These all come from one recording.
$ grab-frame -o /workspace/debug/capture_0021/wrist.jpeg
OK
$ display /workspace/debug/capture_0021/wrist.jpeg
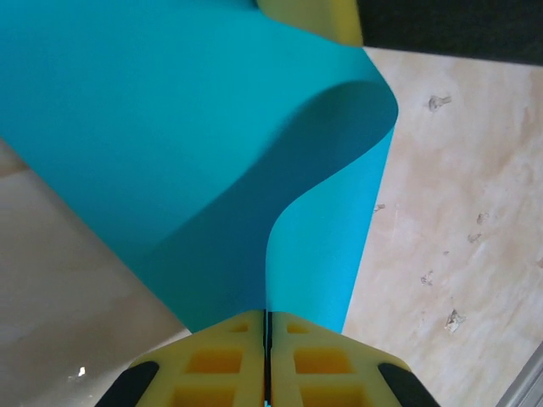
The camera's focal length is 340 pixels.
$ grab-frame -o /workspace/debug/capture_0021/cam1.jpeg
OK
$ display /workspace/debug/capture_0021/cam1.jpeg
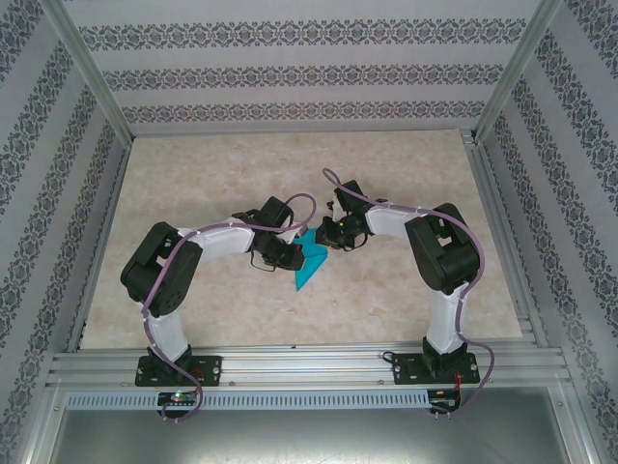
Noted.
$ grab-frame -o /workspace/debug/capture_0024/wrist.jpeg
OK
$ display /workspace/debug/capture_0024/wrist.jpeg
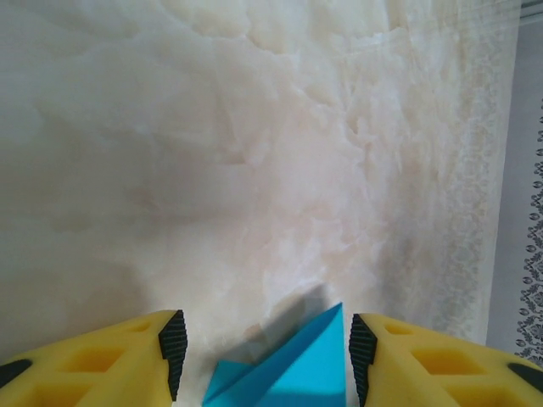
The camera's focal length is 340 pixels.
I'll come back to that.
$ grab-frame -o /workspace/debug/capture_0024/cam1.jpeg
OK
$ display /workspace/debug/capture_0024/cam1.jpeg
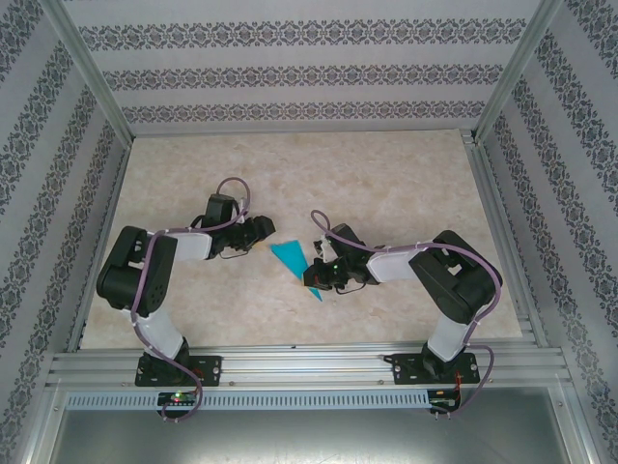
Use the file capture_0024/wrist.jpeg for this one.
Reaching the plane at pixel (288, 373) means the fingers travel 8 mm to the right, 44 mm down and 19 mm forward.
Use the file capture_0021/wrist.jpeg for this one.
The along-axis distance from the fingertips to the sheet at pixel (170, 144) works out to 11 mm.
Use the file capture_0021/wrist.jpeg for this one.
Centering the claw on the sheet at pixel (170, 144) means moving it 24 mm to the left and 50 mm up.
